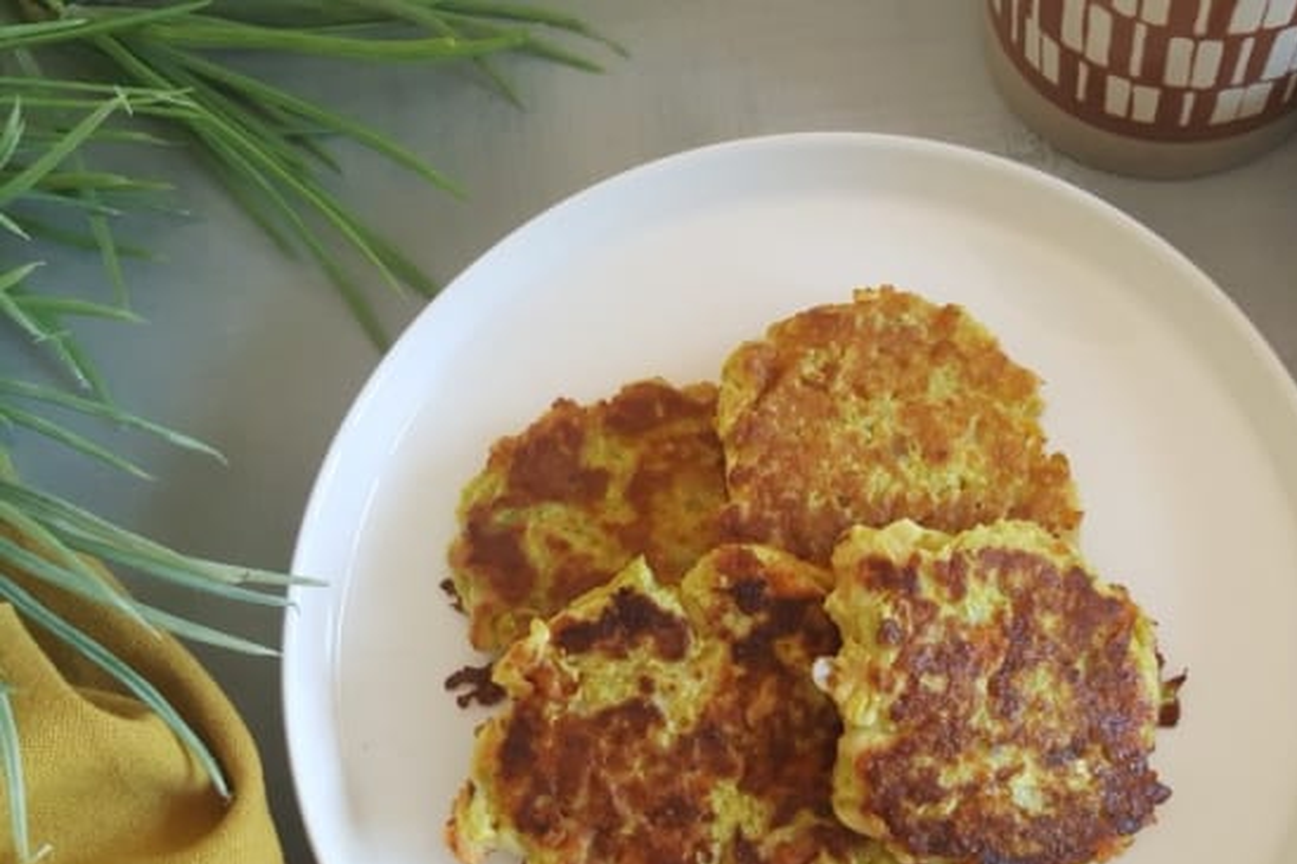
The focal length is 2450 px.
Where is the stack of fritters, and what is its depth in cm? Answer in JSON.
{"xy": [796, 652], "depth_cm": 49.6}
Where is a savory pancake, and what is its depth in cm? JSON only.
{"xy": [680, 779], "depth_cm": 49.5}
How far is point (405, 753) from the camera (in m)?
0.530
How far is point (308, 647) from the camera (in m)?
0.531
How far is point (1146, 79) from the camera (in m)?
0.538
